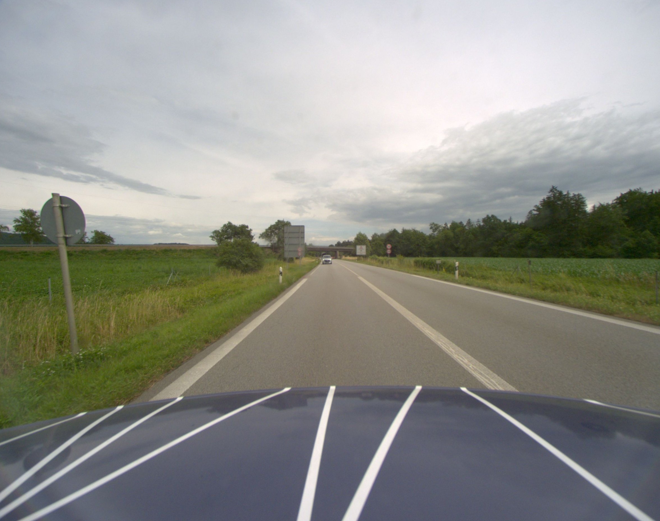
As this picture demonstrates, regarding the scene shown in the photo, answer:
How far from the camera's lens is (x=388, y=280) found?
1643 centimetres

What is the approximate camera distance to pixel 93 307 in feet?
28.8

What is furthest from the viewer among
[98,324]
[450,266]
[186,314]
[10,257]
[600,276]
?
[10,257]

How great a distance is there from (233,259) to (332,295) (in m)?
18.8

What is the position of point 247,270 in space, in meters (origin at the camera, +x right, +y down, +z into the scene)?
(-8.11, 0.99, 25.18)

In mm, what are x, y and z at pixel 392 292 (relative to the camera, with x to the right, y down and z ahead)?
(2675, 1380, 10841)

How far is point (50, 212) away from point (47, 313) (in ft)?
22.0

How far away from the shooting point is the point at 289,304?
9031mm

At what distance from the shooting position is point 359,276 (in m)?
19.2

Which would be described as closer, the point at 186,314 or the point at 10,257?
the point at 186,314

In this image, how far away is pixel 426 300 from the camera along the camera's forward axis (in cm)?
896

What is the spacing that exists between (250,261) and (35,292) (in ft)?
45.5

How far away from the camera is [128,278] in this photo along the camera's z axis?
2148cm

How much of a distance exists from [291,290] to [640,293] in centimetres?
1667

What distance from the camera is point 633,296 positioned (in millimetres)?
10982

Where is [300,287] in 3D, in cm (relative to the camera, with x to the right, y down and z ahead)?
(-160, 145, 1397)

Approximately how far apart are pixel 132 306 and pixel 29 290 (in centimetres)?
1199

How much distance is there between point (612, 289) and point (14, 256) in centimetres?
11746

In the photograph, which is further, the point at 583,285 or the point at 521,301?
the point at 583,285

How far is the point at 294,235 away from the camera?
38.2 metres

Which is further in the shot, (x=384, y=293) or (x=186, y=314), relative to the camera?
(x=384, y=293)

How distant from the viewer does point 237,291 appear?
14.2 meters

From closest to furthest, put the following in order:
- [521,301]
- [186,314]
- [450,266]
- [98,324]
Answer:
[98,324] < [521,301] < [186,314] < [450,266]
